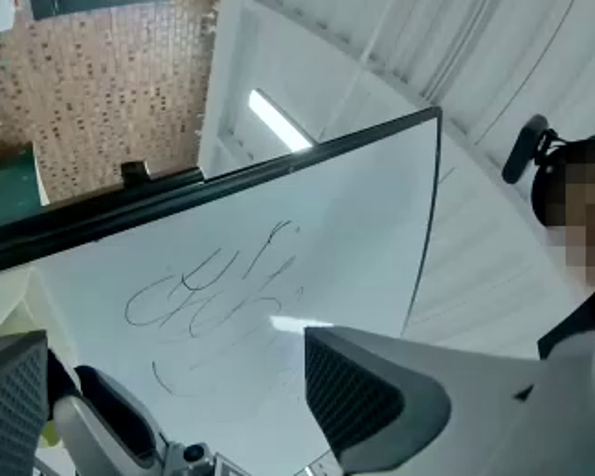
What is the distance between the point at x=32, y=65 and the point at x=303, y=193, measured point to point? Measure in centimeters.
I'd say 226.6 centimeters.
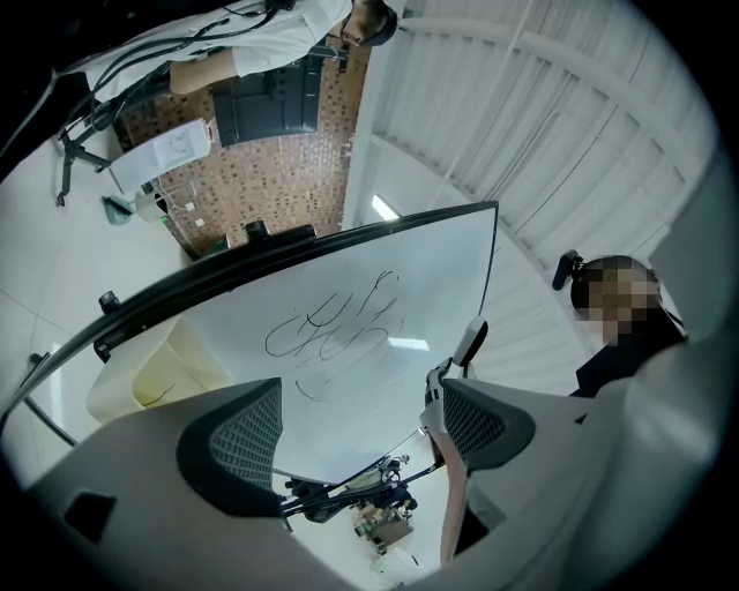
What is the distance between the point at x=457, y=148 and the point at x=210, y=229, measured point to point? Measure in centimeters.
I'd say 295.2 centimeters.
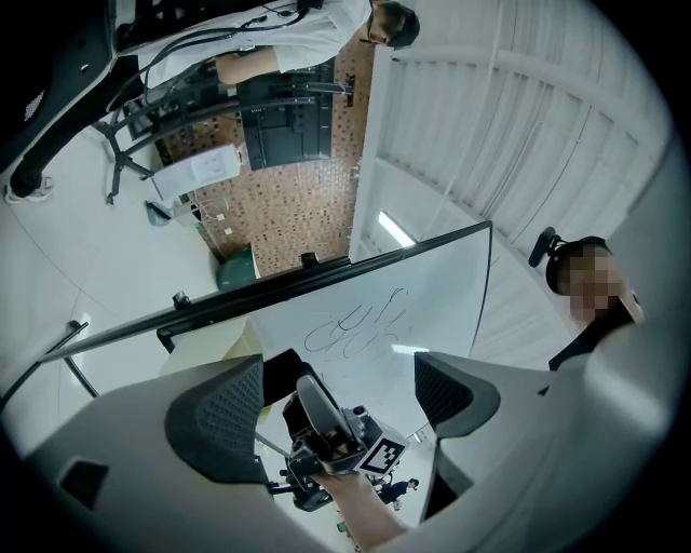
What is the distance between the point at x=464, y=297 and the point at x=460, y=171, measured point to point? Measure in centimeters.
I'd say 168.3 centimeters.
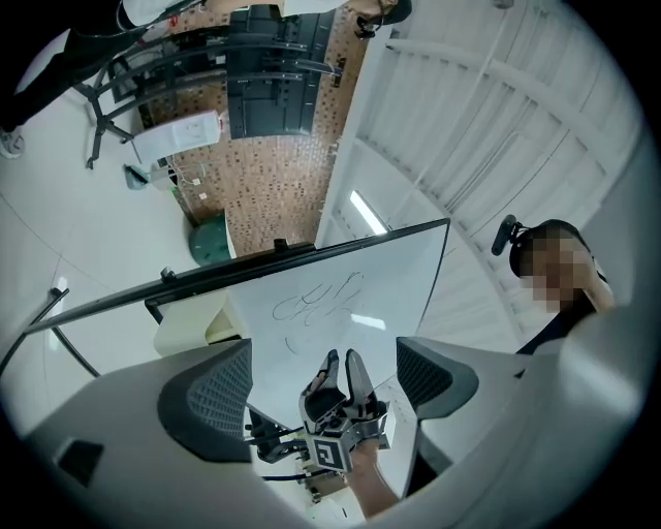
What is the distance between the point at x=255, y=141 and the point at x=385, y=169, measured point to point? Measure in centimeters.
I'd say 173.9 centimeters.
